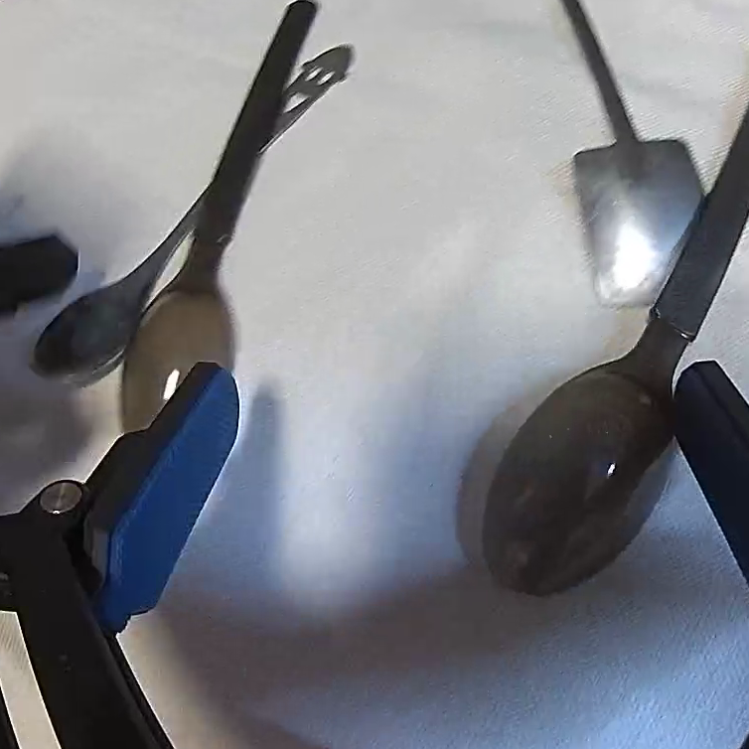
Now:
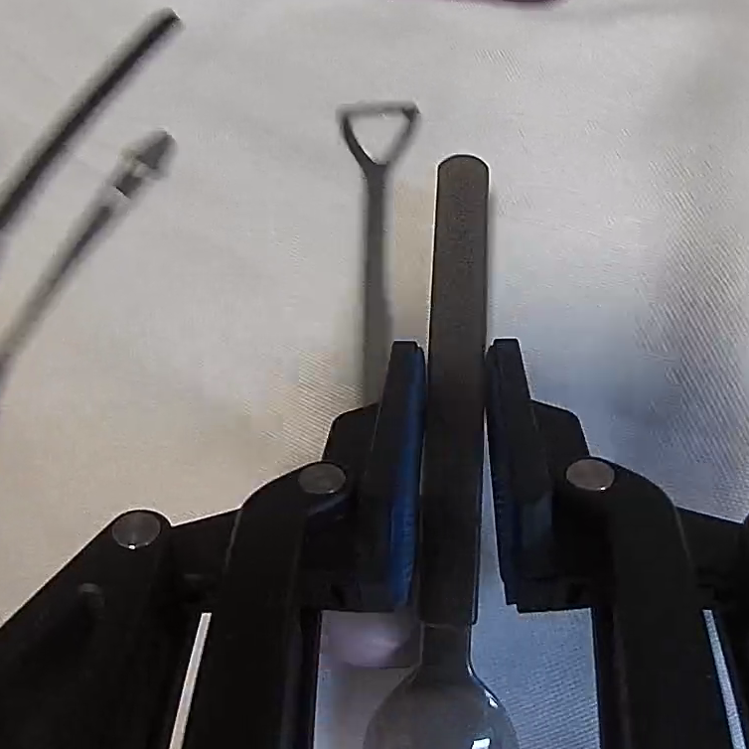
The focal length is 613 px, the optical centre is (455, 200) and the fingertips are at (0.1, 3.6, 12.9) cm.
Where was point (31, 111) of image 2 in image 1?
[185, 39]
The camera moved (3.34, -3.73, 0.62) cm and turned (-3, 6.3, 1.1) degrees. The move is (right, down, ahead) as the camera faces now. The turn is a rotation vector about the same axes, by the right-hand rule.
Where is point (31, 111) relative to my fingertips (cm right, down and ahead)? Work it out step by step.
Match in image 1: (185, 39)
Lens distortion: large, but it mostly cancels out here
Corrected for the turn = (185, 39) rotated by (3, -6.3, -1.1) degrees = (91, 0)
Shift in y = 0 - 111 = -111 px
Pixels from centre = 0 - 200 = -200 px
Depth = (focal length · move down - pixels from centre · move ahead) / shift = (613 · (-3.73) - (-200) · 0.62) / (-111) = (-2286.49 - (-124)) / (-111) = -2162.49 / (-111) = 19.5 cm
Right of the camera ≈ -16.5 cm
Down from the camera ≈ -3.5 cm
From the fingertips = (right, down, depth) - fingertips = (-16.5, -3.5, 19.5) - (0.1, 3.6, 12.9) = (-16.6, -7.1, 6.6) cm
If I closed now, would that point be between the fingertips? no
